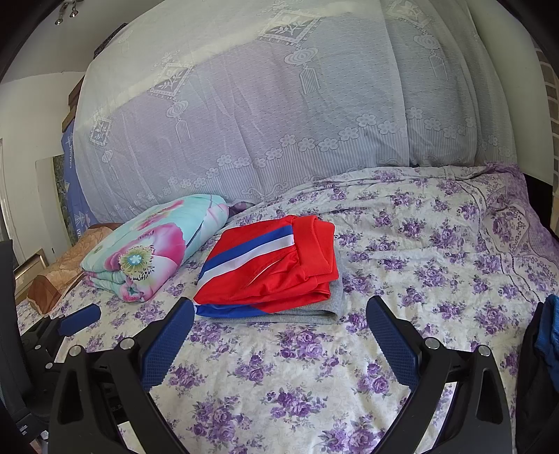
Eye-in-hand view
**Question:** In this image, which is closer: the surface at column 255, row 183 or the folded grey garment at column 321, row 311? Answer in JSON.
**Answer:** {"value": "folded grey garment at column 321, row 311"}

**Question:** the surface at column 420, row 271 vs the surface at column 322, row 172, which is further away
Answer in JSON.
**Answer:** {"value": "surface at column 322, row 172"}

**Question:** Check: the surface at column 289, row 390 nearer than 500 millimeters to camera? Answer in JSON.
**Answer:** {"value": true}

**Question:** What distance separates the surface at column 217, row 246 from the camera? Use millimetres. Answer in JSON.
**Answer:** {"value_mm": 411}

**Question:** From the camera, how far is the surface at column 102, row 306? Use millimetres. Answer in JSON.
**Answer:** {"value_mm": 390}

**Question:** Judging from the image, how far is the folded grey garment at column 321, row 311 from the surface at column 420, row 271? Use millimetres. Answer in JSON.
**Answer:** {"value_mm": 213}

**Question:** distance from camera to the surface at column 416, row 350? Use millimetres. Answer in JSON.
**Answer:** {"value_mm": 60}

